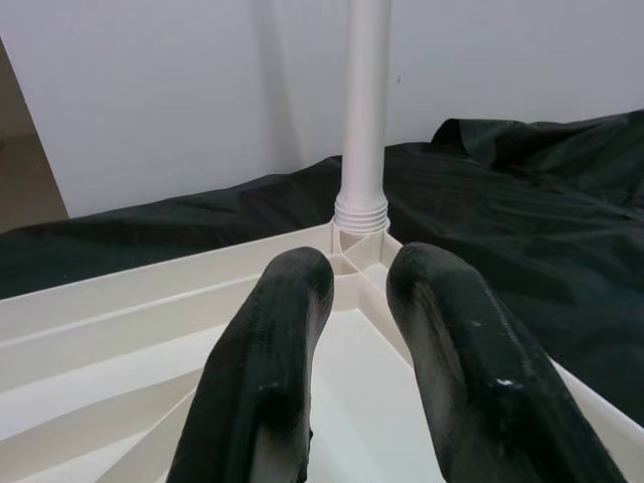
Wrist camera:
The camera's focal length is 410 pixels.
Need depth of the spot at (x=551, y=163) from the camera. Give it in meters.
0.584
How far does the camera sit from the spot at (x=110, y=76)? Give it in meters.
0.436
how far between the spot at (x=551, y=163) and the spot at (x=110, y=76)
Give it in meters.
0.575
